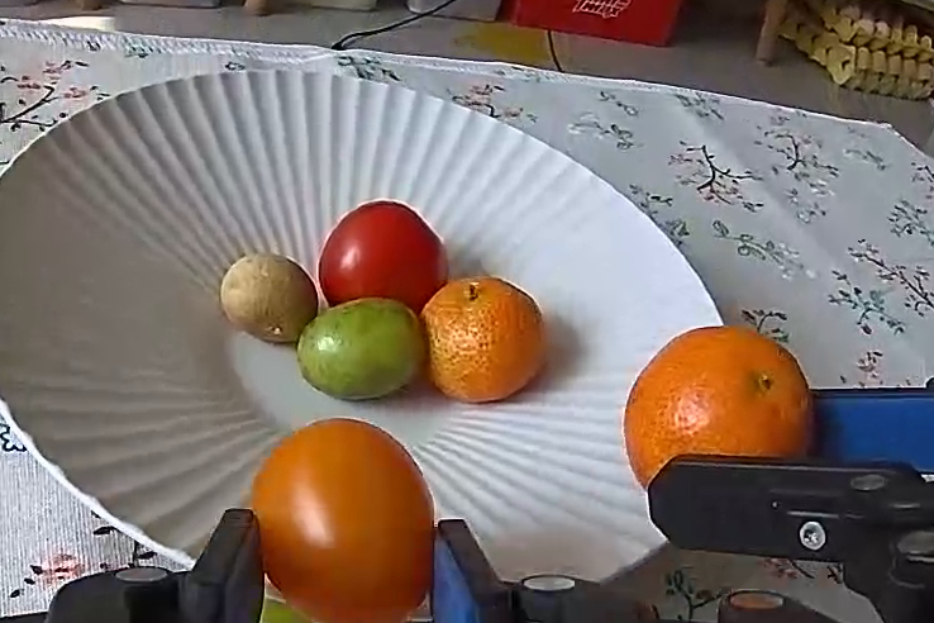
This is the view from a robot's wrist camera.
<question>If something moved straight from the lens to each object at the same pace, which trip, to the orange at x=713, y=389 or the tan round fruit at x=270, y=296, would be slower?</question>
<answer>The tan round fruit</answer>
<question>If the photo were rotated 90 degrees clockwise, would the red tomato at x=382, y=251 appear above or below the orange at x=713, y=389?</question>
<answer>Above</answer>
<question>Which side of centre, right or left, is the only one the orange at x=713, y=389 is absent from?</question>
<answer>Left</answer>
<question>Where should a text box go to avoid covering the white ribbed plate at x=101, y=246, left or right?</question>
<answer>Right</answer>
